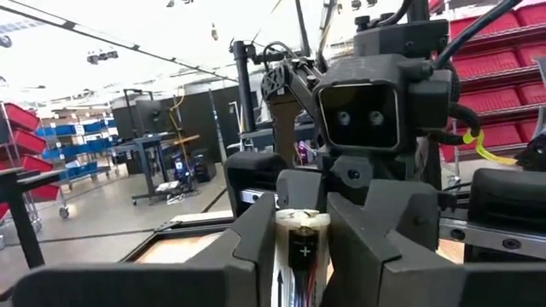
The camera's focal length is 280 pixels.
The battery near (304, 243) is at a depth of 0.09m.
The camera sees the point at (110, 241) at a depth of 2.71m.
From the viewpoint of this photo, the point at (81, 95) is 4.86m away.
distance from the battery near (304, 243) to the point at (142, 43) is roughly 5.25m
Comparing the point at (316, 184) with the point at (142, 43), the nearer to the camera is the point at (316, 184).
The point at (128, 118) has a depth from the camera of 4.59m.
